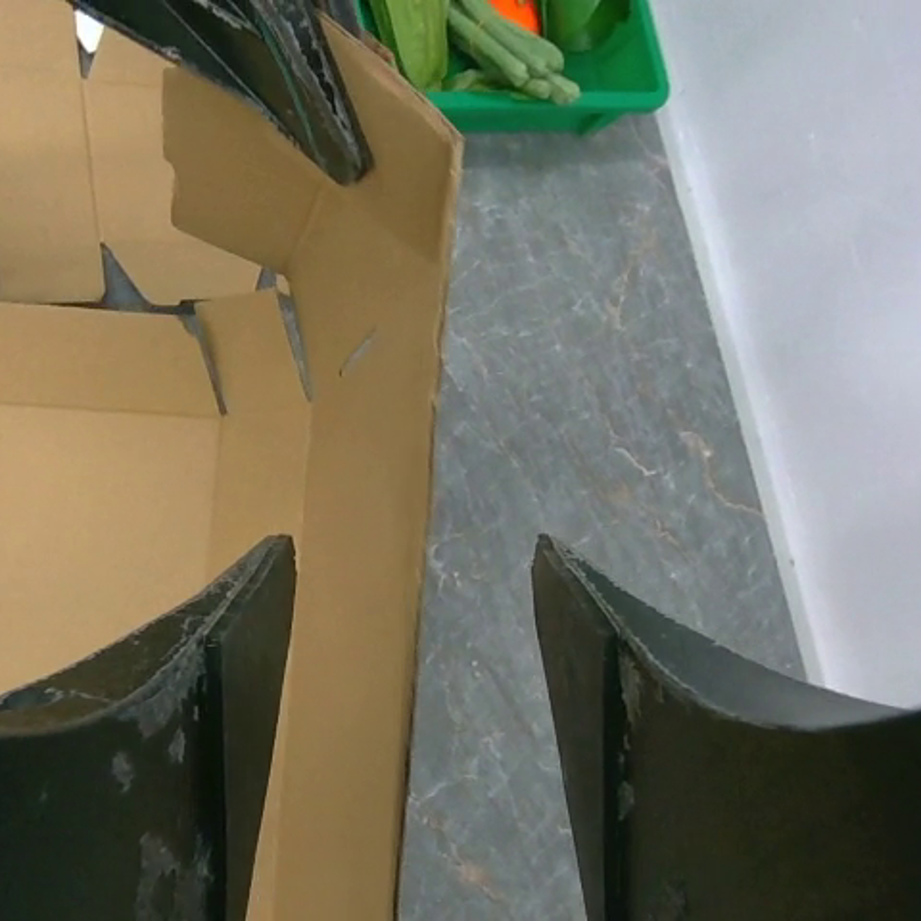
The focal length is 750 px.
The forward offset of the box near 35,478 from the gripper's fingertips along the gripper's axis is 17.6 cm.
The lateral correction needed for the box near 35,478 is to the left.
